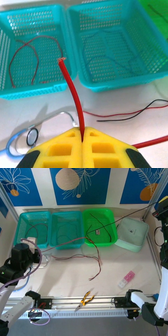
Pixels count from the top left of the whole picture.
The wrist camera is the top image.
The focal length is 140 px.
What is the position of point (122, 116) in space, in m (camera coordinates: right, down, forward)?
(0.110, 0.091, 0.393)

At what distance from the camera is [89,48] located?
0.52 meters

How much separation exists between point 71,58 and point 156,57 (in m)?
0.25

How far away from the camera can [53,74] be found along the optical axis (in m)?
0.47

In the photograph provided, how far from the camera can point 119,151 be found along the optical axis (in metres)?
0.06

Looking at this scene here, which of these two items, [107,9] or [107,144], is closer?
[107,144]

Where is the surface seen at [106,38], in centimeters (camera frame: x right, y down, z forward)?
(9.0, -17.7, 54.4)

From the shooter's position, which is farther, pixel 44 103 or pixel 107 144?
pixel 44 103

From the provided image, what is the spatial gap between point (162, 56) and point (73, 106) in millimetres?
291

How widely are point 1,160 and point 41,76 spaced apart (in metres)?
0.26

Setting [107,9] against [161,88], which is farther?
[107,9]

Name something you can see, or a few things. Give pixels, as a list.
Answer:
- thin red cable (73, 91)

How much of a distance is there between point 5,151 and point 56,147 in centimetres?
35.6

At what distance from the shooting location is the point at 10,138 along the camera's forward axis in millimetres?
358

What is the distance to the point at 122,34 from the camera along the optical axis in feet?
1.81

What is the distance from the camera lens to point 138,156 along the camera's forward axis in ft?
0.19

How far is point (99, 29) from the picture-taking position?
568 mm

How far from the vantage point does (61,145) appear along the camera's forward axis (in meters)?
0.07
